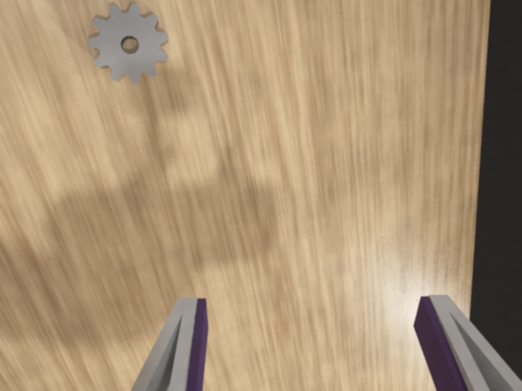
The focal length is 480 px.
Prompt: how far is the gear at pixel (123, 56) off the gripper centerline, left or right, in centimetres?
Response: left 9.7

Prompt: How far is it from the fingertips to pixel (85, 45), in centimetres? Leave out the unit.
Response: 30.9

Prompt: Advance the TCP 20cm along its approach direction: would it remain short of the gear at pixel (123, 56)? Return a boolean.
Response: true

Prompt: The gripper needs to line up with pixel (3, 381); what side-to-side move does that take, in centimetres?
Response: left 23.5

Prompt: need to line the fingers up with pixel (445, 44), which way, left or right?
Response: right

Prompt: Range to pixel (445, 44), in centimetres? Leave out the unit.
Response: 41.8

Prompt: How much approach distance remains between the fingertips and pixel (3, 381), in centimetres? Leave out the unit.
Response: 21.3

